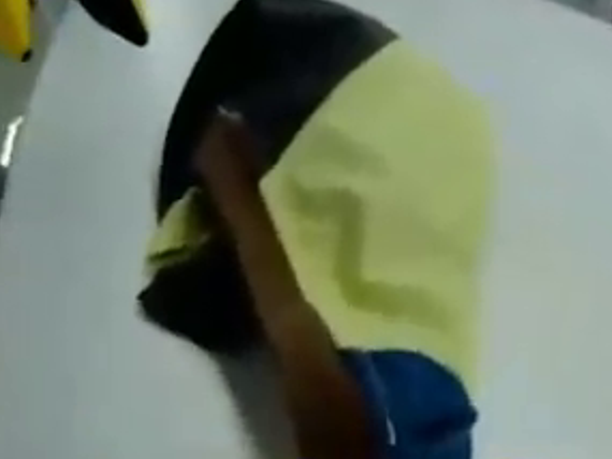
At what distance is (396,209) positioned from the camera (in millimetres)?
170

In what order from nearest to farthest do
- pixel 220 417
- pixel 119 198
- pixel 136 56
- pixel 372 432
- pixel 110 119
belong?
pixel 372 432 → pixel 220 417 → pixel 119 198 → pixel 110 119 → pixel 136 56

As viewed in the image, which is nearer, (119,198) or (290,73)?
(290,73)

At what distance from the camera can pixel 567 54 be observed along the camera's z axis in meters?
0.548

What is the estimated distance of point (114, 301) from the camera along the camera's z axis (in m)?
0.196

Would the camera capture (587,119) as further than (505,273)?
Yes

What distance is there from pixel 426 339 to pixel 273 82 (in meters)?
0.120

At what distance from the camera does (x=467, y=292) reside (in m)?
0.174

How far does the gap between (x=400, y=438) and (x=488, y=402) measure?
59 millimetres

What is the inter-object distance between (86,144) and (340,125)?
0.236m

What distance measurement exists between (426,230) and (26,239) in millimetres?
223

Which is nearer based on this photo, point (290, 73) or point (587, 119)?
point (290, 73)

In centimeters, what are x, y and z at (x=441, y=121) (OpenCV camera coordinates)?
(5.7, -4.8, 19.0)

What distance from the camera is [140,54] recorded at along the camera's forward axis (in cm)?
51.0

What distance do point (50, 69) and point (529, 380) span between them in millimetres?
625

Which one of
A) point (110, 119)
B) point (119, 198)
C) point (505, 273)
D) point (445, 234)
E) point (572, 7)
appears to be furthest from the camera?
point (572, 7)

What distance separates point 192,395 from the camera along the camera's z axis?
15.7 cm

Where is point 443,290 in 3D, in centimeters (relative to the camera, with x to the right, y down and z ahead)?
(5.3, 2.4, 17.0)

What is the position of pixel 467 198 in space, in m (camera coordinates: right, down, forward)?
(0.068, -0.014, 0.186)

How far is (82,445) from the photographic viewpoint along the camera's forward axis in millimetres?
140

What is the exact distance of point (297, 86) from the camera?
0.604 ft

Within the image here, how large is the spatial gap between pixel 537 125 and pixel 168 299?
0.310 meters

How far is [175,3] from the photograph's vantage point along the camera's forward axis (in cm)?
80.9
